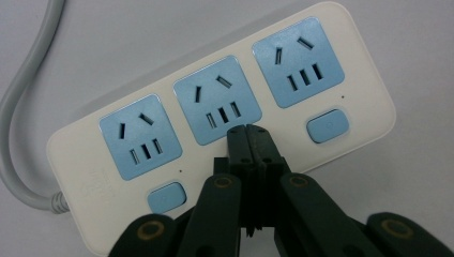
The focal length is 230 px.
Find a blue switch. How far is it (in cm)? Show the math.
Location: (328, 125)
Endpoints: (309, 135), (346, 117)
Span in the image = √((346 − 309)² + (135 − 117)²) = 41 px
True span ≈ 1.8 cm
Distance from the camera = focal length × true span ÷ span in the image = 230 × 1.8 ÷ 41 = 10.1 cm
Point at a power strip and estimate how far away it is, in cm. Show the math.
Location: (292, 81)
Endpoints: (69, 202), (371, 60)
Span in the image = √((371 − 69)² + (202 − 60)²) = 334 px
True span ≈ 16.3 cm
Distance from the camera = focal length × true span ÷ span in the image = 230 × 16.3 ÷ 334 = 11.2 cm
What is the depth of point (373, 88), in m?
0.107
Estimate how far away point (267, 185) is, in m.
0.076
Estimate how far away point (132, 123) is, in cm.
11.5
